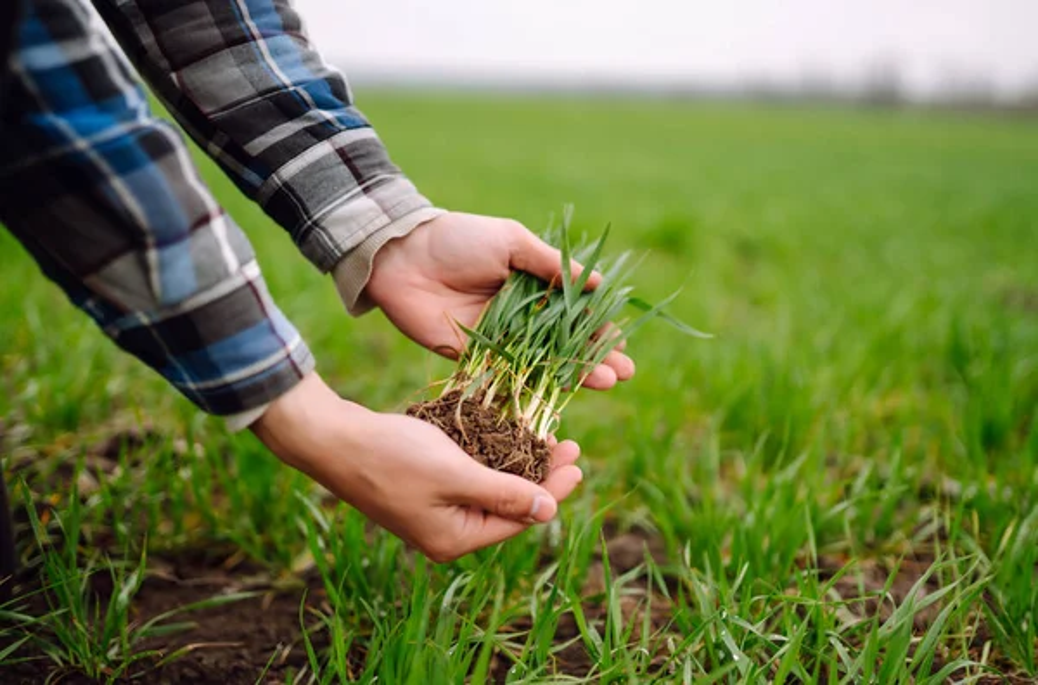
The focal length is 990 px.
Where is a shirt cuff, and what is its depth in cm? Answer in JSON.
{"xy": [365, 258], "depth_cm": 58.0}
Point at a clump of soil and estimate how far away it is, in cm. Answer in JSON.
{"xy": [486, 435], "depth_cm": 54.7}
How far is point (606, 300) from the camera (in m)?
0.602
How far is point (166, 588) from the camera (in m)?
0.599
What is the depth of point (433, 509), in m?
0.469
